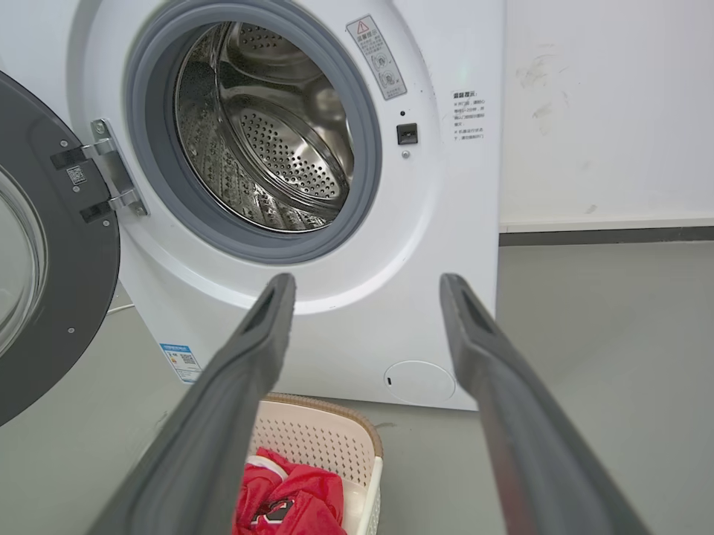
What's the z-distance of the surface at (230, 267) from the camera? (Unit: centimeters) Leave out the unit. 57.3
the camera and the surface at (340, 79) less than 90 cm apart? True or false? true
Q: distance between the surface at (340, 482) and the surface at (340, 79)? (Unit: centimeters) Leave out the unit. 53.5
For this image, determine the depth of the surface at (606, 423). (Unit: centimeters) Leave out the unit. 58.0
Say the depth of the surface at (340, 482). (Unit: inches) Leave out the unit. 21.0
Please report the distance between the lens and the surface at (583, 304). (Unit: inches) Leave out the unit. 31.9
